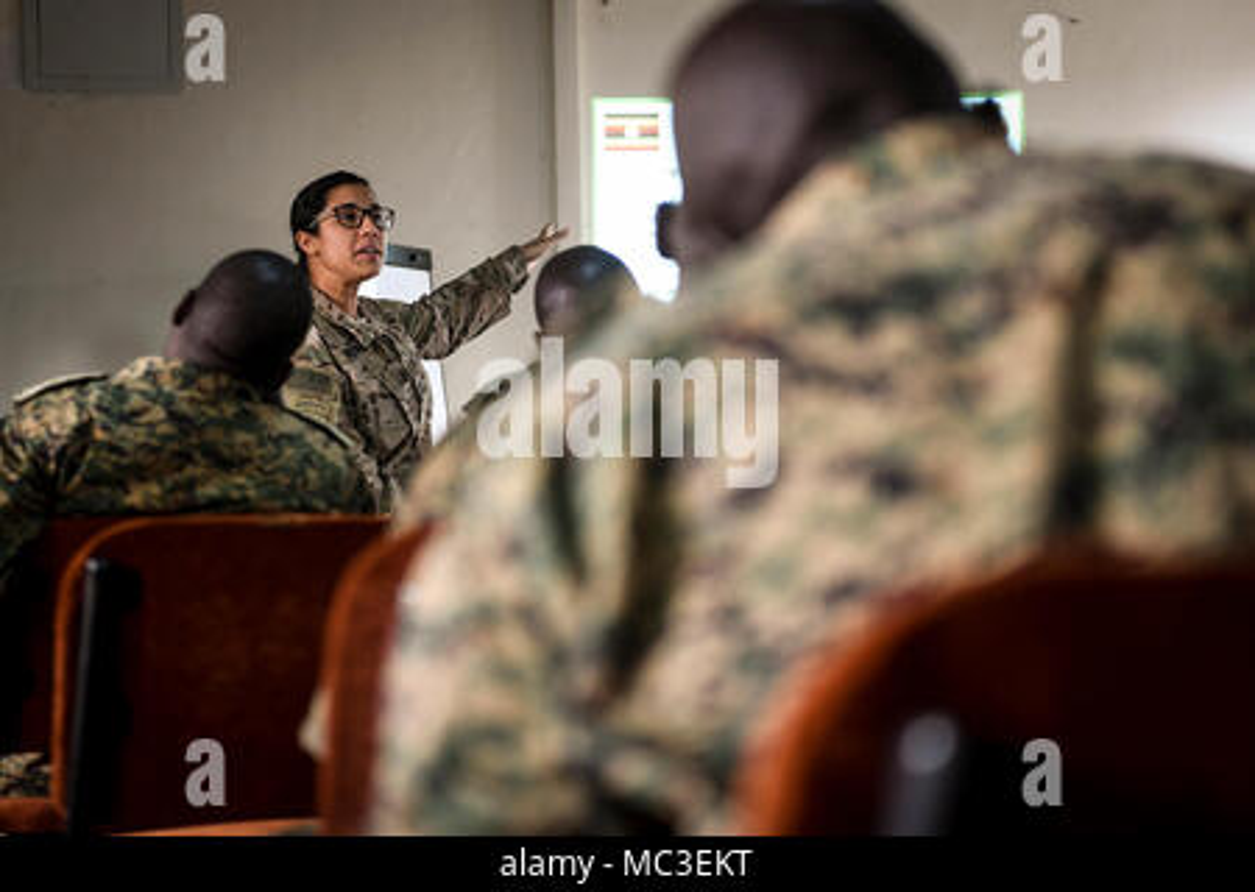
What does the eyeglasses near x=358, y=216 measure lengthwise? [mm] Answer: Somewhere around 140 mm.
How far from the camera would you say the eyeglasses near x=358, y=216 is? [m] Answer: Its depth is about 4.025 m.
